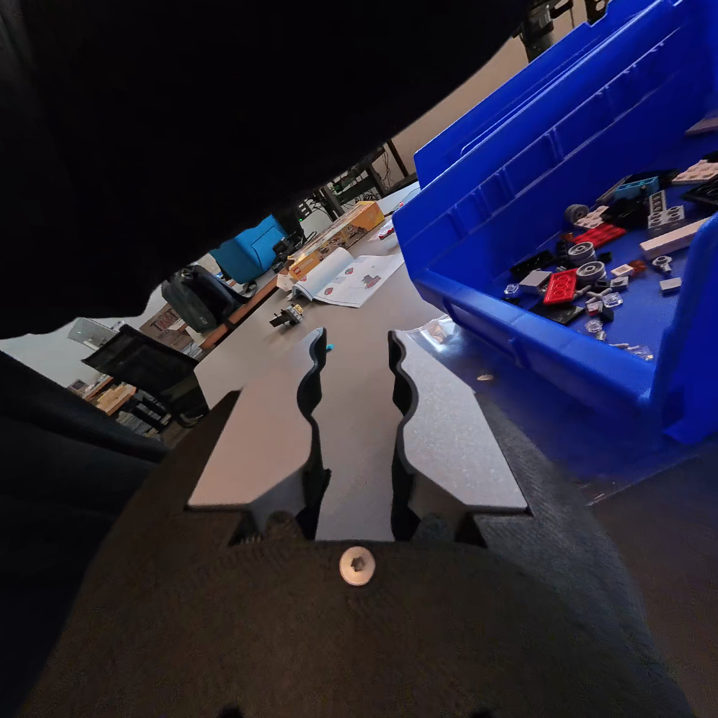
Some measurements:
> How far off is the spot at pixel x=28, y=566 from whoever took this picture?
approximately 16.9cm
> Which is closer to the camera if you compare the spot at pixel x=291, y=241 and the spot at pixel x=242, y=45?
the spot at pixel x=242, y=45
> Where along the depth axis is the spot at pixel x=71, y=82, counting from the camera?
approximately 10.2cm
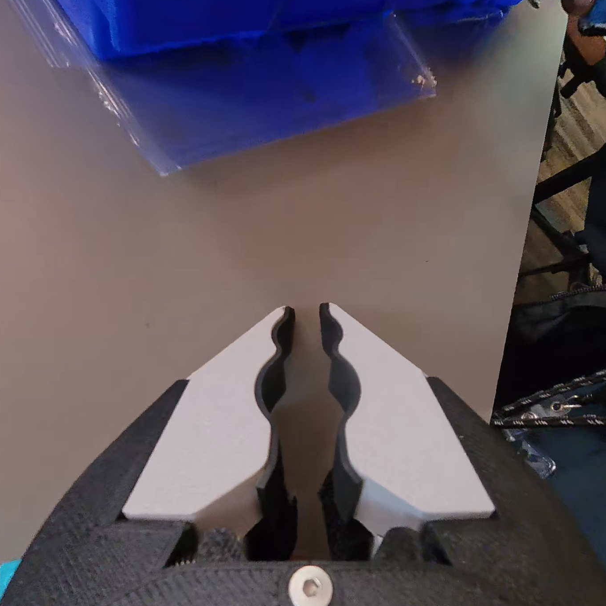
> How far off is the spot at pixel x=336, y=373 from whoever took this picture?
approximately 10.6cm
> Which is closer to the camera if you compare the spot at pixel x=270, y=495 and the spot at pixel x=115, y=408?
the spot at pixel x=270, y=495
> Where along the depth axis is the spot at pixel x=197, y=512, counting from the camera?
approximately 5.9cm
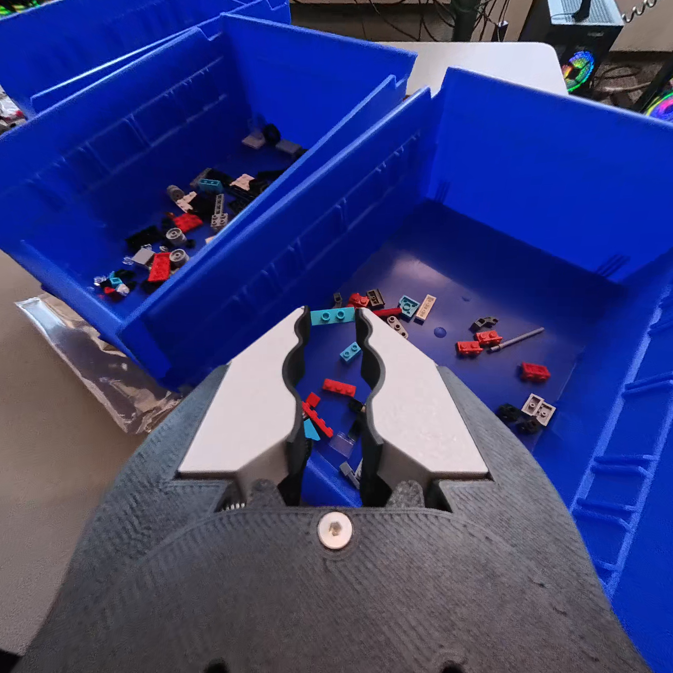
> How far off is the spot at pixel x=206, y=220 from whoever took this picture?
approximately 29.5cm
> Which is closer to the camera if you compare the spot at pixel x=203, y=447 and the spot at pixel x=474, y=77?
the spot at pixel x=203, y=447
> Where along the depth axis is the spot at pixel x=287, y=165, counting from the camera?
approximately 32.7cm
